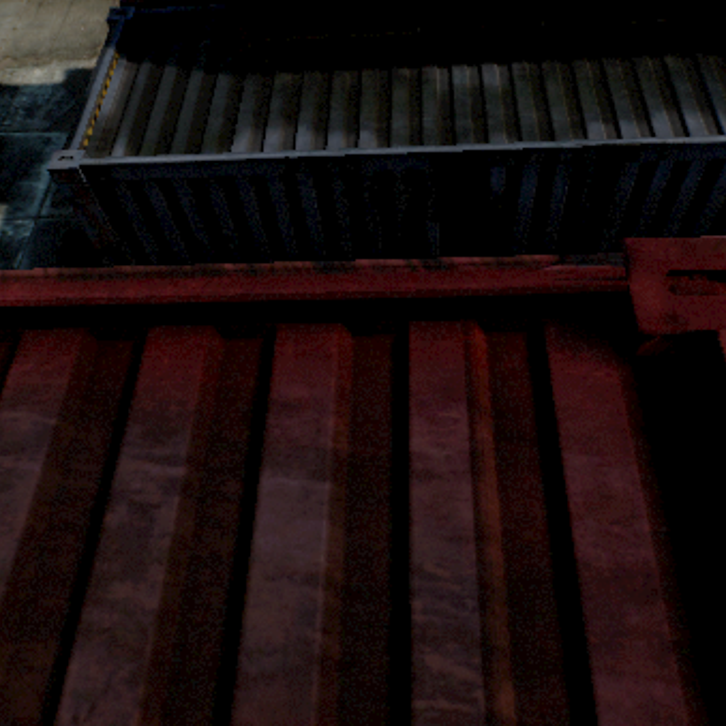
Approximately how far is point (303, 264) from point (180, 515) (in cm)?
58

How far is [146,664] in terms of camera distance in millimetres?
1191

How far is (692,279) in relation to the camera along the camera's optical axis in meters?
1.43

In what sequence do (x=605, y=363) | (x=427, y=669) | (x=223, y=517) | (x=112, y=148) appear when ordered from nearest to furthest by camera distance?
1. (x=427, y=669)
2. (x=223, y=517)
3. (x=605, y=363)
4. (x=112, y=148)

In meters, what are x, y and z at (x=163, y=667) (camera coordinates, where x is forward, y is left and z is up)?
(1.20, 0.35, -0.53)

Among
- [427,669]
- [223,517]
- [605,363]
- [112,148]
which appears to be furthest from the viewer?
[112,148]

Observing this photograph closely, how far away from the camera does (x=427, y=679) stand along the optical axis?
3.74 feet

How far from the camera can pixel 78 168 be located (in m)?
6.35

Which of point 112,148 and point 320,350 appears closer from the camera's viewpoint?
point 320,350

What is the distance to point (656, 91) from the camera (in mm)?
6471

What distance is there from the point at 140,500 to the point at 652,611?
97cm

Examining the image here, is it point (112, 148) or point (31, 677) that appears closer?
point (31, 677)

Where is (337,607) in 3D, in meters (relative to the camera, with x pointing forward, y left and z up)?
(1.23, 0.05, -0.44)

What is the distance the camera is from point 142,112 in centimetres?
691

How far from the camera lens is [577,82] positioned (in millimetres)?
6628

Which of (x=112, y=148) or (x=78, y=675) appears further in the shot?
(x=112, y=148)

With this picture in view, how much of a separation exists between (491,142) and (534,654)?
5.75 m

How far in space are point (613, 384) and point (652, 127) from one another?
5.68m

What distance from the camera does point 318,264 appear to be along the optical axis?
1.51 m

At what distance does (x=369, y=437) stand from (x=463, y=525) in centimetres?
27

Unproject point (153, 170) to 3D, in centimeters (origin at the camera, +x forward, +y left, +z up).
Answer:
(638, 193, 178)

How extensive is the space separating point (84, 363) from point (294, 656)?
0.82m

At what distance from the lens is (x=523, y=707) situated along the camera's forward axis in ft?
3.69
